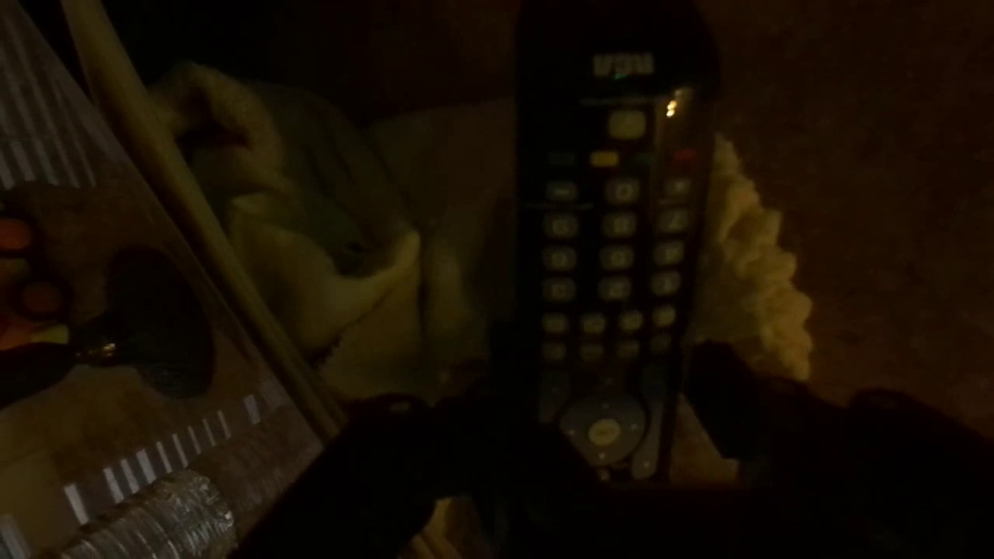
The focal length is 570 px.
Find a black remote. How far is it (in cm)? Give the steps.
Pixel: (616, 240)
Opposite edges: (517, 234), (700, 244)
Size in the image = √((700 − 517)² + (244 − 234)²) = 183 px
Real size ≈ 4.4 cm
Depth = focal length × real size / size in the image = 570 × 4.4 / 183 = 13.7 cm
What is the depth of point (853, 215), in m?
0.149
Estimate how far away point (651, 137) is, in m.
0.125
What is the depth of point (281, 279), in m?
0.147
